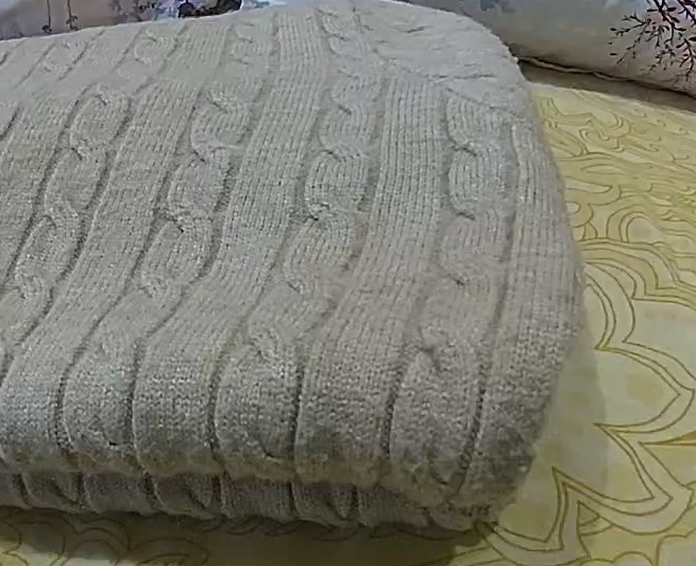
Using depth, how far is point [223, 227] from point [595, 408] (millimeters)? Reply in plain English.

Best guess: 90 mm.

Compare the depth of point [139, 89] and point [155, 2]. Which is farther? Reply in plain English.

Farther: point [155, 2]

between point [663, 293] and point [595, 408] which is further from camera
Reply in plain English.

Point [663, 293] is further.

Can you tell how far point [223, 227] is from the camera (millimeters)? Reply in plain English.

Roughly 123 mm from the viewpoint.

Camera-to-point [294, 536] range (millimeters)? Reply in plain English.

It's about 116 mm away.

